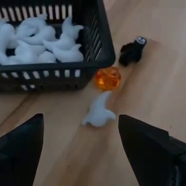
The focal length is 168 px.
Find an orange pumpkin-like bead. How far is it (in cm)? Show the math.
Position in the image: (106, 79)
Opposite edges: (94, 82), (120, 76)
Apparent span = sqrt((120 - 94)**2 + (82 - 76)**2) = 27 px
Real span ~ 2.4 cm
Distance from the camera = focal length * real span / apparent span = 168 * 2.4 / 27 = 14.9 cm
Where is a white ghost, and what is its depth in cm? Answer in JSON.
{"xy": [100, 112], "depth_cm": 13.5}
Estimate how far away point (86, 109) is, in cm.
14.2
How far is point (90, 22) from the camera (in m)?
0.142
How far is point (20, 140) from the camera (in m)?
0.069
